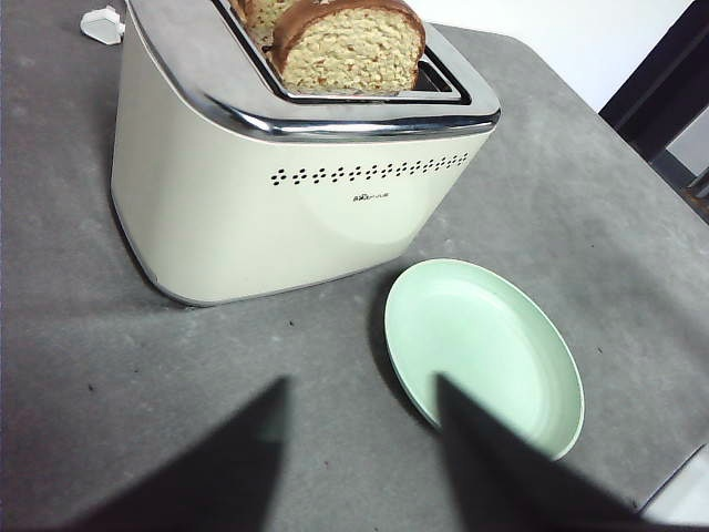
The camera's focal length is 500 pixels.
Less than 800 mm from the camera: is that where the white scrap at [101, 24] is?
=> Yes
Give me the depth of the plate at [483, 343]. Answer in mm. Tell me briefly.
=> 484 mm from the camera.
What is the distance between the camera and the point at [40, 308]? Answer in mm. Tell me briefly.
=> Around 335 mm.
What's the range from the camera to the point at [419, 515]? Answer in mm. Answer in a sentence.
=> The depth is 353 mm.
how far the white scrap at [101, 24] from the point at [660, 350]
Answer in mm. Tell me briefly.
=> Roughly 722 mm.
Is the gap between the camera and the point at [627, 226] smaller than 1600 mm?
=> Yes
